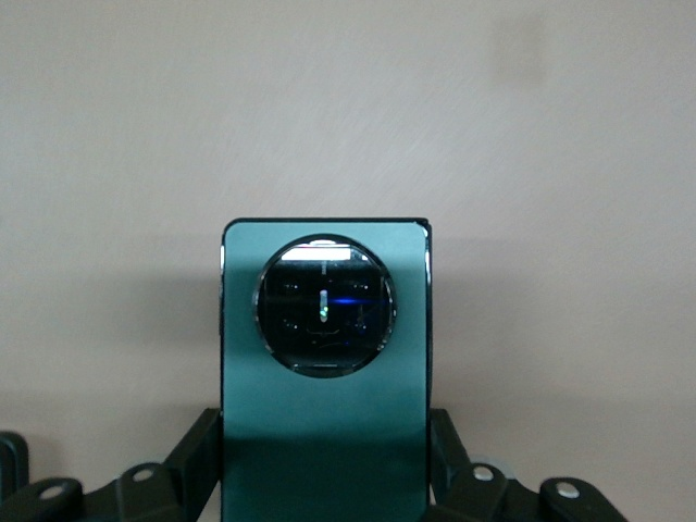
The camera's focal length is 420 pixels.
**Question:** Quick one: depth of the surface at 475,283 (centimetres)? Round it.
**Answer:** ~19 centimetres.

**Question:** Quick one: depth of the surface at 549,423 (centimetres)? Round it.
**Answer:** ~19 centimetres.

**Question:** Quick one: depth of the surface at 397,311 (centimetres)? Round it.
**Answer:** ~13 centimetres.

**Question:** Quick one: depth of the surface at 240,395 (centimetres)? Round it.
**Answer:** ~13 centimetres.

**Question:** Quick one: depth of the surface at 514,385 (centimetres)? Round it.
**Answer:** ~19 centimetres.

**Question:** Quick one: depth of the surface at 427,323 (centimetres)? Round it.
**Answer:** ~14 centimetres.

